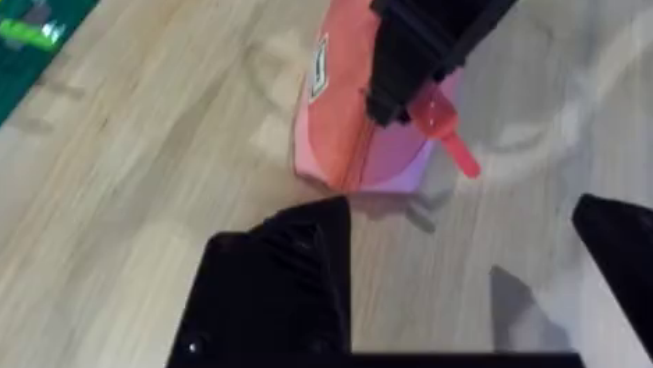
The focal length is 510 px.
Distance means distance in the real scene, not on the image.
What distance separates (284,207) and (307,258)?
0.433 ft

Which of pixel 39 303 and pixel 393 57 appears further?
pixel 39 303

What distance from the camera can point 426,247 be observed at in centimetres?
29.7

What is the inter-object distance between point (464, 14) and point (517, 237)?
0.184 m

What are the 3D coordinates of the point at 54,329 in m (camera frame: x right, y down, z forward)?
(-0.137, 0.074, 0.265)

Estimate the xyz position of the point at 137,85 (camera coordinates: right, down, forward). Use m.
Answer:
(-0.124, -0.065, 0.338)

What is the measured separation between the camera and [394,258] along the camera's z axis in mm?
292

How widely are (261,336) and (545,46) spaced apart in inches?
13.08

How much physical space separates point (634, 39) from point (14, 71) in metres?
0.450

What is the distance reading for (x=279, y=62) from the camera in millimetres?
355

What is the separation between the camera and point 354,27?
0.264 metres

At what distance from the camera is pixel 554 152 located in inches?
13.16

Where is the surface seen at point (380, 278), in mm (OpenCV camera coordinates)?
(31, 53, 286)

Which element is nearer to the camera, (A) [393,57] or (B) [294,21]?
(A) [393,57]

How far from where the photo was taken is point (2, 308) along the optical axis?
0.880 feet

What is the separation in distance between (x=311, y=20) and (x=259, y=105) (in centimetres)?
8.6

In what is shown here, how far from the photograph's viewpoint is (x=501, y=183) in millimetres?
320

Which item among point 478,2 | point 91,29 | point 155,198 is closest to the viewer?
point 478,2

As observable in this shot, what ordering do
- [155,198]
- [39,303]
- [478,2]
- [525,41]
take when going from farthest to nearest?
[525,41] → [155,198] → [39,303] → [478,2]

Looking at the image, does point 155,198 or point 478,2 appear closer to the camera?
point 478,2

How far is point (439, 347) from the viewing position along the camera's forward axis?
0.889 ft

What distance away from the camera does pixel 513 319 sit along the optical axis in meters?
0.279

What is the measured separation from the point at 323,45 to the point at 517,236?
16.2cm
